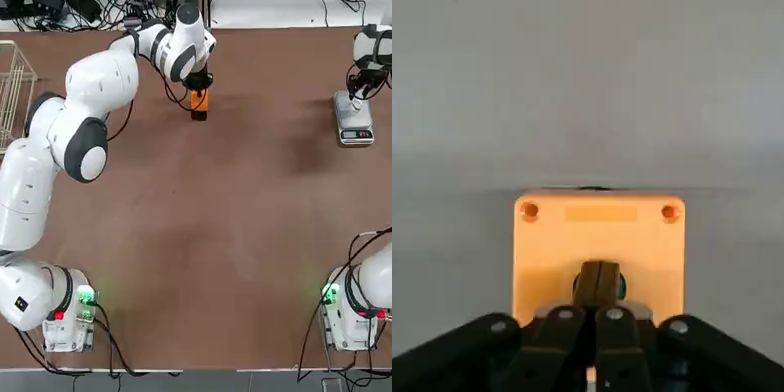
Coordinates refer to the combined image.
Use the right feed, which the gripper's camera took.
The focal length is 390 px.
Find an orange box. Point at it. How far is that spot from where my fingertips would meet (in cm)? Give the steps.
Where the fingertips would meet: at (602, 283), depth ≈ 15.6 cm
Orange box: at (597, 243), depth ≈ 17.2 cm
Ahead = object depth - fingertip depth = 17.2 - 15.6 = 1.6 cm
Right of the fingertips ≈ -0.3 cm
Down from the fingertips ≈ -1.3 cm
Distance = √(ahead² + right² + down²) = √(1.6² + (-0.3)² + (-1.3)²) = 2.1 cm
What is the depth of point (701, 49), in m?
0.234
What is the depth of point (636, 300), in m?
0.172
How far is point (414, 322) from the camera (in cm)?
22.8
